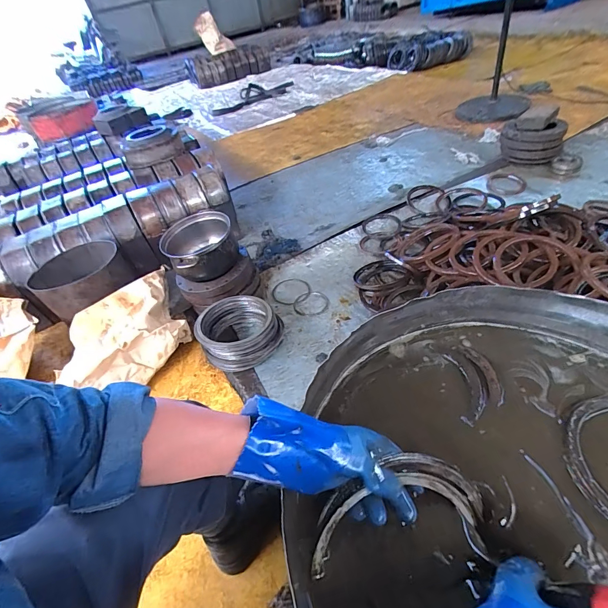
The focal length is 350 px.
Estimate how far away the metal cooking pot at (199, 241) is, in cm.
112.1
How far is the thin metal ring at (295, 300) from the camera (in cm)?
126.7
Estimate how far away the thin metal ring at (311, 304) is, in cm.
120.8
